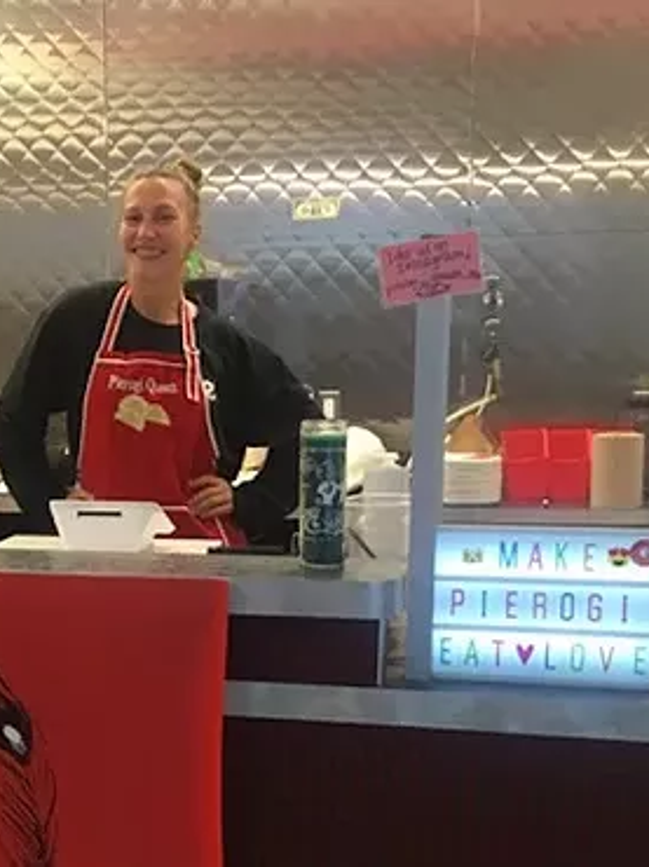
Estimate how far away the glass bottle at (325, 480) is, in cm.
195.9
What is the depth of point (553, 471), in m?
2.531
